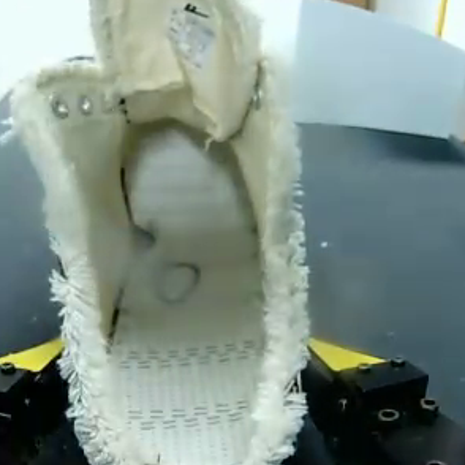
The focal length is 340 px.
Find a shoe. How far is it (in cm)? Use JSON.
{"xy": [174, 310], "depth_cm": 13.4}
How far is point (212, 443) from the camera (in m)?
0.090
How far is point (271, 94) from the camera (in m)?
0.104
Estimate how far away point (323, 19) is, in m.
0.269
